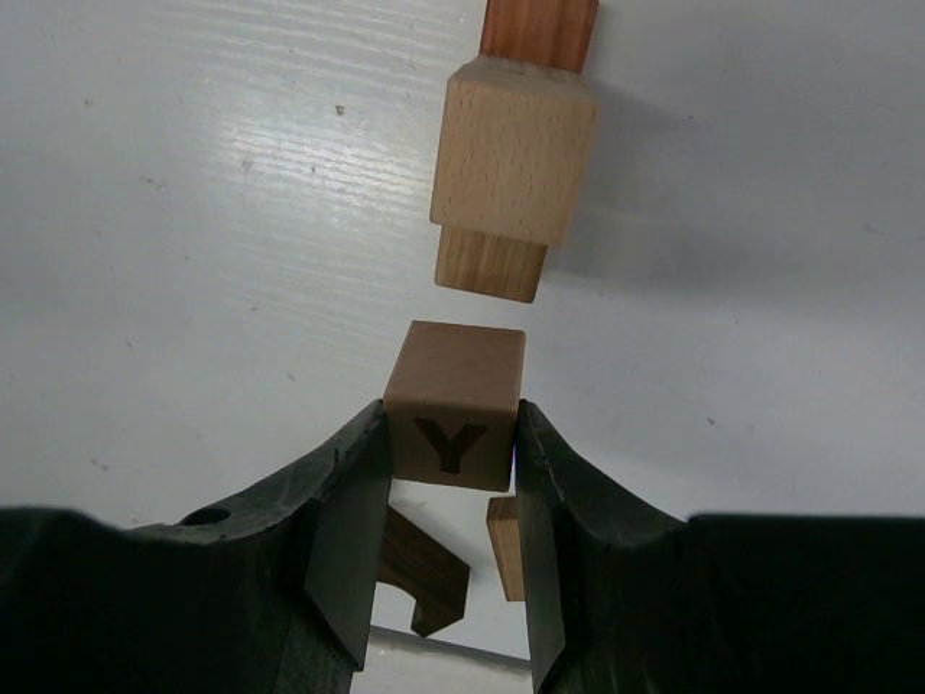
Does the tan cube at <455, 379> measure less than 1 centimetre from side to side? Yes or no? no
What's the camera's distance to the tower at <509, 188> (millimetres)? 118 millimetres
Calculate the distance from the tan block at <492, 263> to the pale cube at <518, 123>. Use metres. 0.05 metres
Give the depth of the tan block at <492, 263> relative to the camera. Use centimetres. 16 centimetres
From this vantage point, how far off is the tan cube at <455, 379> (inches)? 5 inches
